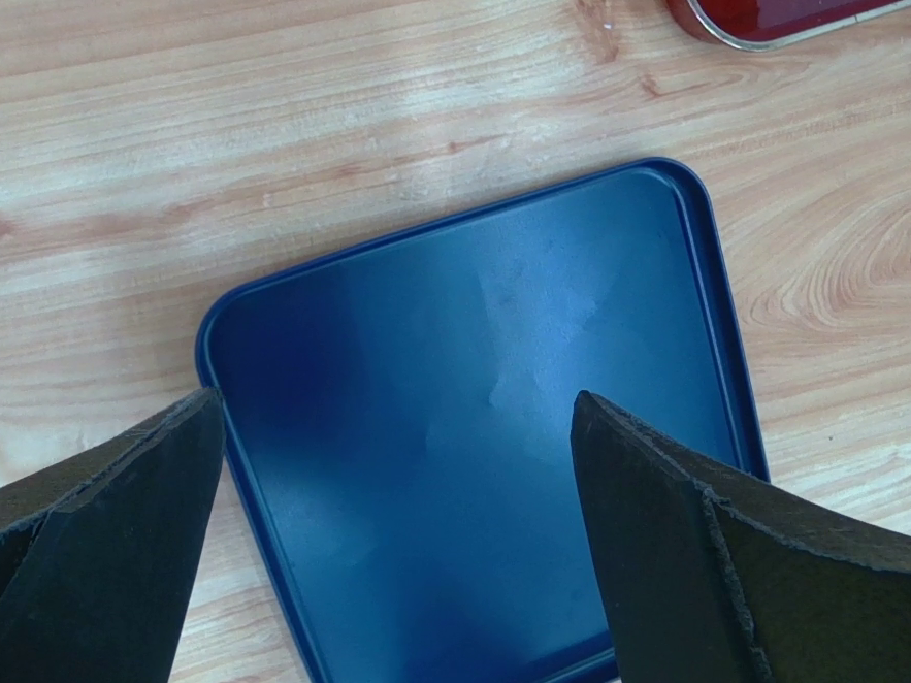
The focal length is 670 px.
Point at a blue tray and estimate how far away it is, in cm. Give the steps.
Position in the image: (402, 359)
Edges: (254, 532), (748, 384)
Size in pixels = √((748 − 254)² + (532 − 384)²) = 516 px
Real size ≈ 19.2 cm
Depth = focal length × real size ÷ size in pixels = 670 × 19.2 ÷ 516 = 24.9 cm
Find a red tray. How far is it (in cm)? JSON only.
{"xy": [755, 0], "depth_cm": 24.0}
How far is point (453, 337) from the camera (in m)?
0.24
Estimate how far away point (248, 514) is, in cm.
22.6
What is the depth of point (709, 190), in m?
0.25
